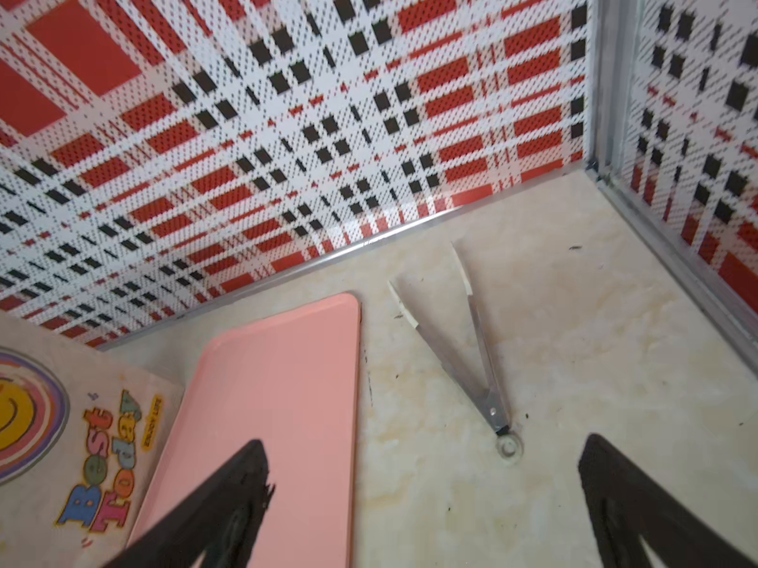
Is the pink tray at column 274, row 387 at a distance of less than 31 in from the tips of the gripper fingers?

yes

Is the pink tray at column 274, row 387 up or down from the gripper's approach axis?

down

